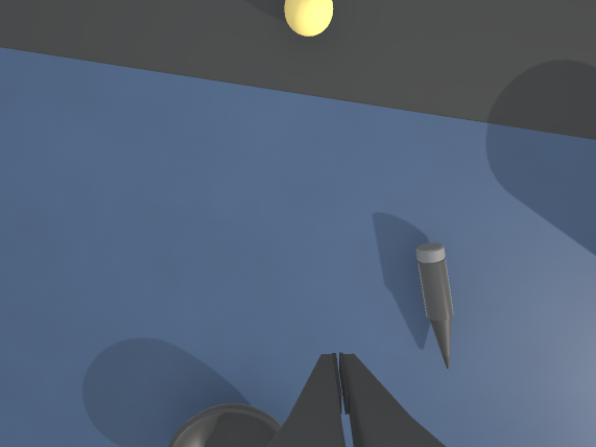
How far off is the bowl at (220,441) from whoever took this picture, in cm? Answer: About 29.8 cm
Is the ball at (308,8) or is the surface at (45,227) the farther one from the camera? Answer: The surface at (45,227)
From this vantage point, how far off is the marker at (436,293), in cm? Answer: About 26.2 cm
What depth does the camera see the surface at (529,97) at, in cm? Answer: About 25.5 cm
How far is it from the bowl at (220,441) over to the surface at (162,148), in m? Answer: About 0.203 m
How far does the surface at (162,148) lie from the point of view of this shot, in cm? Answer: About 25.9 cm
